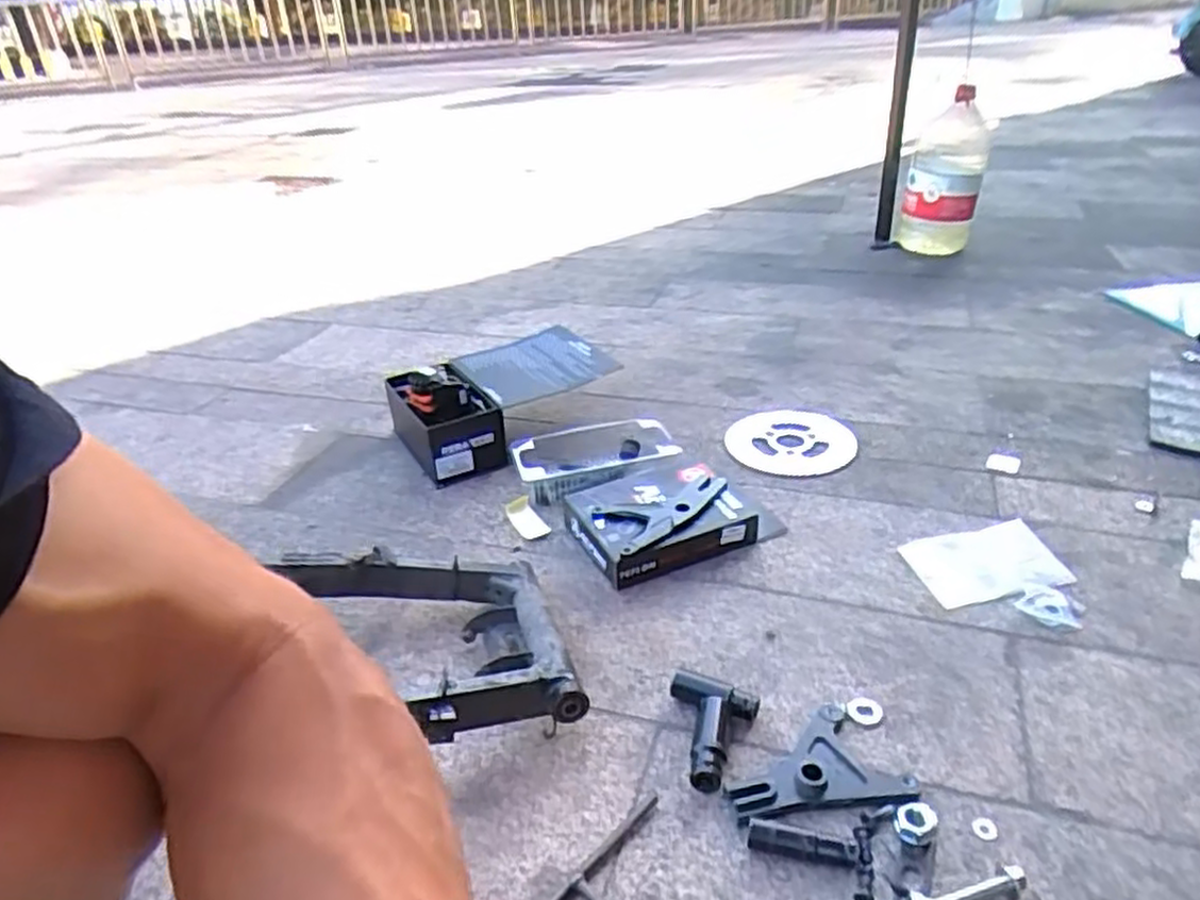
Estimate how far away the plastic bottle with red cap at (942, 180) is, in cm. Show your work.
Opposite edges: (968, 83), (926, 256)
True span ≈ 38.1 cm
Span in the image = √((968 - 926)² + (256 - 83)²) = 178 px
Focal length ≈ 800 px
Distance = focal length · true span / span in the image = 800 · 38.1 / 178 = 171.2 cm
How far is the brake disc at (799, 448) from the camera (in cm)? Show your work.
Opposite edges: (723, 438), (858, 448)
True span ≈ 18.5 cm
Span in the image = √((858 - 723)² + (448 - 438)²) = 135 px
Distance = focal length · true span / span in the image = 800 · 18.5 / 135 = 109.6 cm
